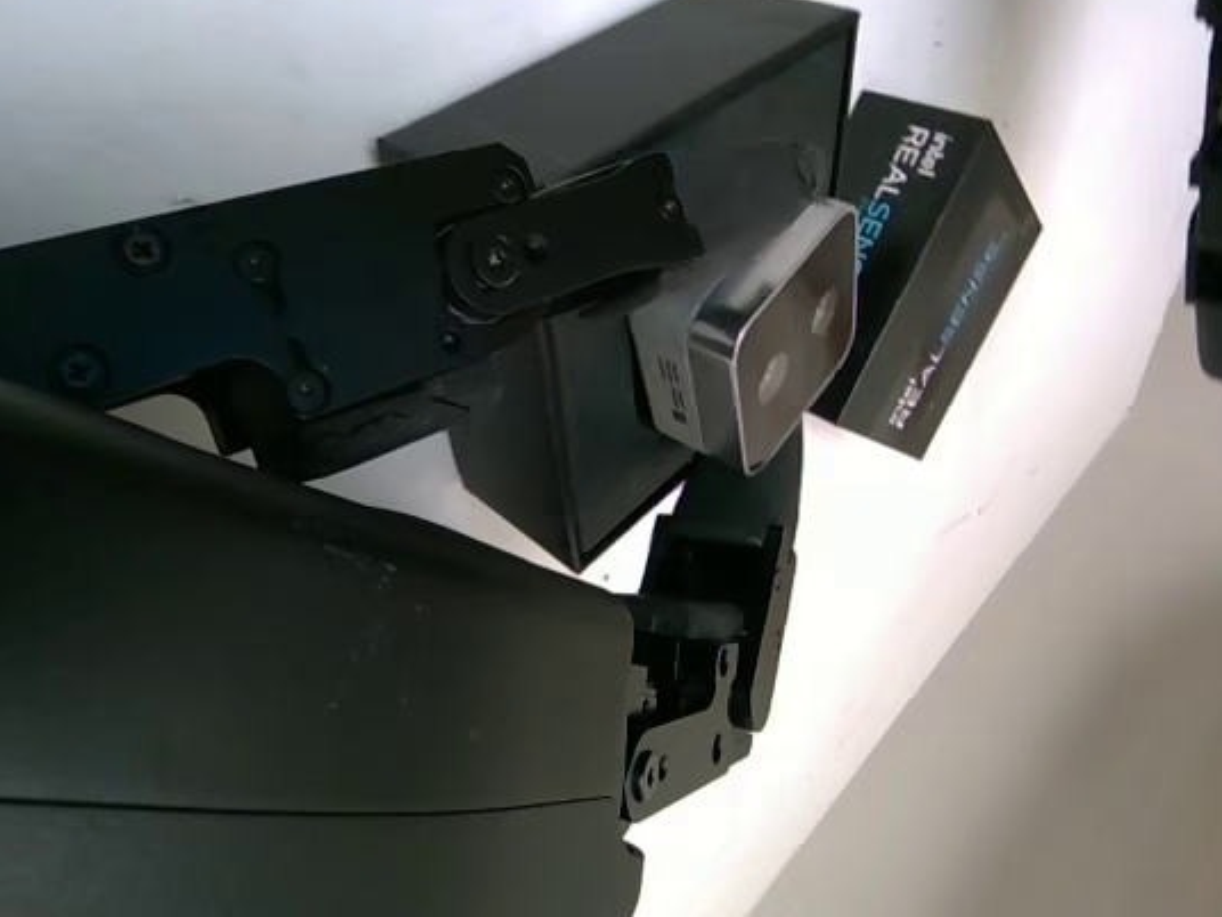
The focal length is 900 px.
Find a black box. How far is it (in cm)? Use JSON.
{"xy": [949, 226], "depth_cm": 24.2}
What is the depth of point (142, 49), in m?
0.120
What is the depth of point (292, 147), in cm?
14.0
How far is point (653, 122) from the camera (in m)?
0.146
